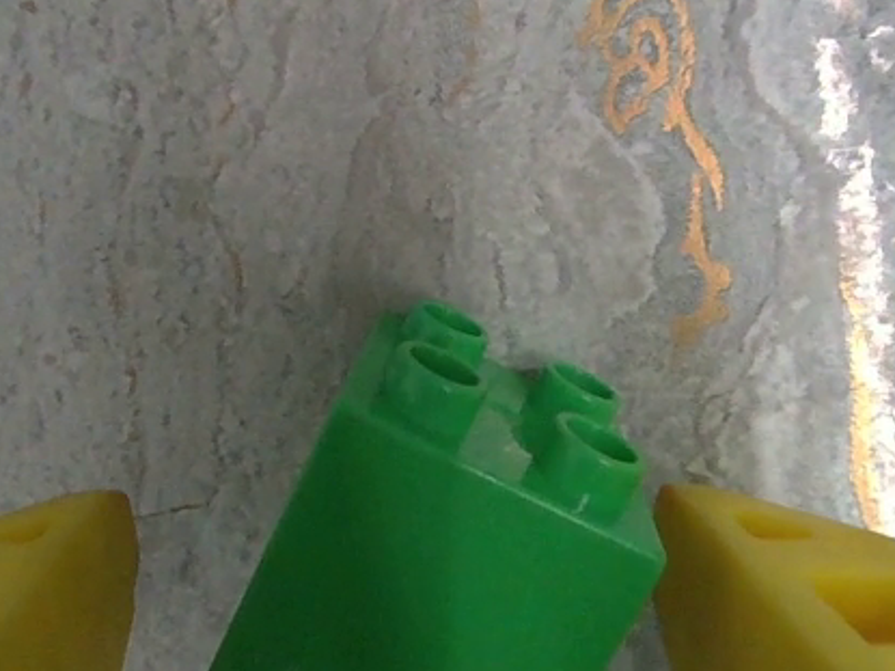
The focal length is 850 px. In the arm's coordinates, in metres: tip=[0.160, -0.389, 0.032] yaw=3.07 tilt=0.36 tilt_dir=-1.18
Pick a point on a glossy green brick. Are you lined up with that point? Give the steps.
Glossy green brick: pixel (432, 585)
Spot straight below the gripper: (389, 537)
Offset right in the image ~ 0.007 m
Offset up in the image ~ 0.005 m, after correcting for the viewing angle (in raw pixels, the point is below the landing spot)
Image right, in the arm's axes = (cos(yaw), sin(yaw)) = (cos(3.07), sin(3.07)) = (-0.997, 0.072)
Image up, in the arm's axes = (-sin(yaw), cos(yaw)) = (-0.072, -0.997)
Move = offset right * image right + offset up * image up = 0.007 * (-0.997, 0.072) + 0.005 * (-0.072, -0.997) = (-0.007, -0.004) m
New position = tip + move = (0.160, -0.389) + (-0.007, -0.004) = (0.153, -0.393) m
Distance to move = sqrt((-0.007)**2 + (-0.004)**2) = 0.008 m
Lined up (within 0.02 m)? 0.008 < 0.02, so yes
